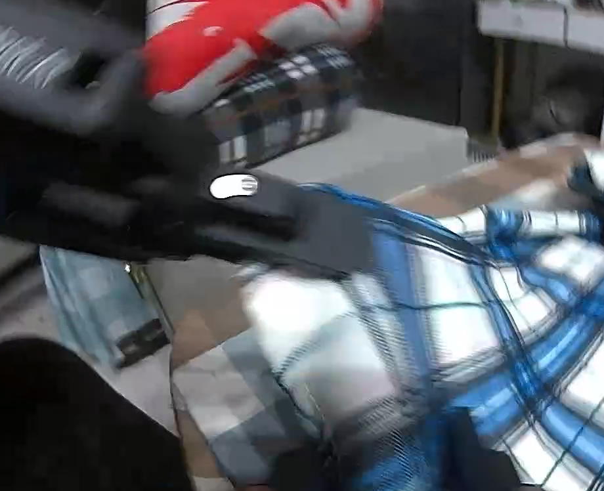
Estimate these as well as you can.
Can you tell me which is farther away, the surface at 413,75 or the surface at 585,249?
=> the surface at 413,75
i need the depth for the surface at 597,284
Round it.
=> approximately 24 cm
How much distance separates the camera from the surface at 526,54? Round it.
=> approximately 161 cm
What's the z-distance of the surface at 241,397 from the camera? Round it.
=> approximately 22 cm
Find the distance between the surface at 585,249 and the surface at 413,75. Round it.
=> approximately 191 cm
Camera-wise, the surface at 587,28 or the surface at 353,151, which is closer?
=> the surface at 353,151
